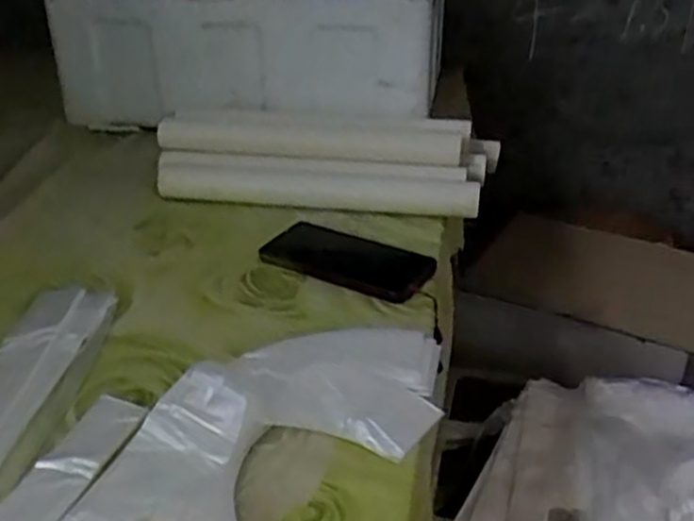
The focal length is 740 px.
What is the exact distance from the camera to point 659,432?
1025 mm

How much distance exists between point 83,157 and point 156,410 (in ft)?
1.726

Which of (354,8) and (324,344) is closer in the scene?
(324,344)

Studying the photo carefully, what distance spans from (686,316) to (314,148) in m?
0.764

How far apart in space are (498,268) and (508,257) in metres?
0.030

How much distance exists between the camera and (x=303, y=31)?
885 mm

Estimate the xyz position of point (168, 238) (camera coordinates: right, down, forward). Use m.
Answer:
(-0.184, -0.023, 0.765)

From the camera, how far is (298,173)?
2.664 ft

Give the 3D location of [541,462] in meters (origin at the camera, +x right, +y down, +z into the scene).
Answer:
(0.262, 0.272, 0.998)

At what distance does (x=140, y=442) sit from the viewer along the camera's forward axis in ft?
1.621

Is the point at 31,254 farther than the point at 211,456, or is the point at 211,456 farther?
the point at 31,254

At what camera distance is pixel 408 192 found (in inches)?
31.90

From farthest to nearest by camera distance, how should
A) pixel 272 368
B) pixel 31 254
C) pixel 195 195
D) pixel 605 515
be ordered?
1. pixel 605 515
2. pixel 195 195
3. pixel 31 254
4. pixel 272 368

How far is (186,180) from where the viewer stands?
81.4cm

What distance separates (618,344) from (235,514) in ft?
2.825

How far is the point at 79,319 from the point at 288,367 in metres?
0.200

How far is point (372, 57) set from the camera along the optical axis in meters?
0.892

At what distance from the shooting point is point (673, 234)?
143.9 cm

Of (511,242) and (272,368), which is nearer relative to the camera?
(272,368)

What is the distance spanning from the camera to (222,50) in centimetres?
93.9

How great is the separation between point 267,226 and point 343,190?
9.7cm

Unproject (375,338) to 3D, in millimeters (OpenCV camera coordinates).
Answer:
(22, 61, 579)

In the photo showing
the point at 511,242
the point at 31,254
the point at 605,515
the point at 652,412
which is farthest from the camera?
the point at 511,242
